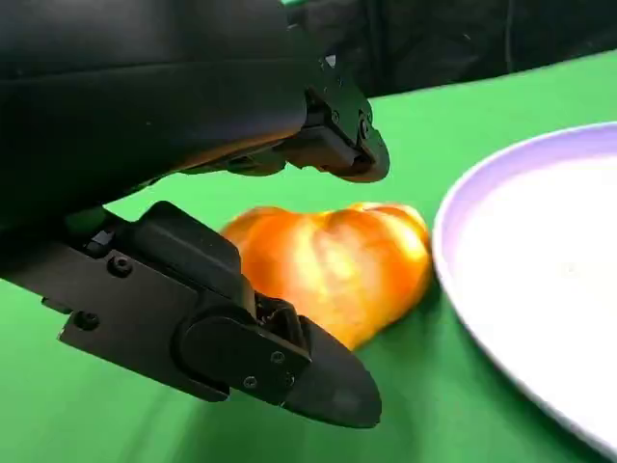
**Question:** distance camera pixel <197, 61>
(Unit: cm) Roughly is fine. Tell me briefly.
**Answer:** Somewhere near 7 centimeters.

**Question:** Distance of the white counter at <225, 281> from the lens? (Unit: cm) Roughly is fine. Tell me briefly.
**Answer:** The camera can't see the white counter from here.

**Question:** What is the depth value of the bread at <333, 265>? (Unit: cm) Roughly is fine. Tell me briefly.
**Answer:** Approximately 13 centimeters.

